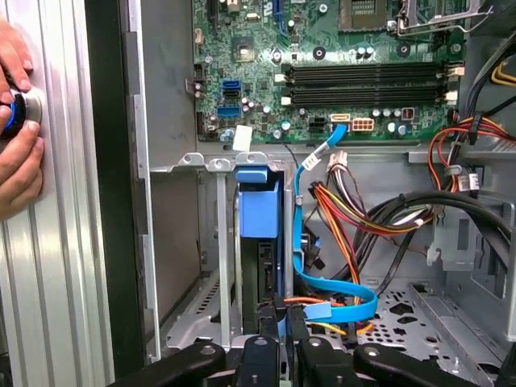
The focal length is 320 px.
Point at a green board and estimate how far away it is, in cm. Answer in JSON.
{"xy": [237, 50], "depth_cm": 30.9}
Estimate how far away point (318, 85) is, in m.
0.300
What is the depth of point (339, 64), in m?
0.294
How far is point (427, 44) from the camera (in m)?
0.285
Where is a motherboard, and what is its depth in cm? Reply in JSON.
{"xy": [289, 68], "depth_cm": 28.6}
